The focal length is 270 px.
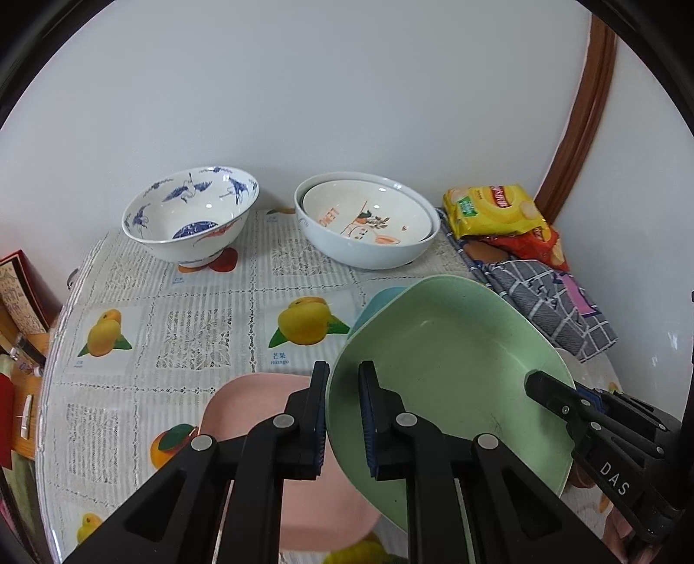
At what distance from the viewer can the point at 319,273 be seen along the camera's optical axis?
12.81 inches

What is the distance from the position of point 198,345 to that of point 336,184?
299mm

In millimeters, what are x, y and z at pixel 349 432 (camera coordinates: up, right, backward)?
(-58, 3, -109)

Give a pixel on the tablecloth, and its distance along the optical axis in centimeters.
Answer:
[191, 321], 25.3 centimeters

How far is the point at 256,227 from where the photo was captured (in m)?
0.372

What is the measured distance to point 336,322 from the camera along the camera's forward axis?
279 mm

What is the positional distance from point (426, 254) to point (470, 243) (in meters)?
0.103

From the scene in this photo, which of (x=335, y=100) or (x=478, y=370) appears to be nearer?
(x=478, y=370)

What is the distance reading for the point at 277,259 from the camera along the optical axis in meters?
0.330

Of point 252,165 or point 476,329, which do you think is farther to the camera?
point 252,165

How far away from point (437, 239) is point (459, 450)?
15.98 inches

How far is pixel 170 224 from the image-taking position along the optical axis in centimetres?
31.2

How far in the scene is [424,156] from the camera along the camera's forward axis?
40.8 centimetres

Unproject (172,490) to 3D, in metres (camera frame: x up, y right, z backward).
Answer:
(-0.052, -0.047, -0.048)

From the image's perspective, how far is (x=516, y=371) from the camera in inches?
5.77

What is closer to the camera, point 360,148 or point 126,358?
point 126,358

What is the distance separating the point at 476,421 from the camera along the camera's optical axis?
5.24 inches

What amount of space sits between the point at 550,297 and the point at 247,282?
0.438 metres
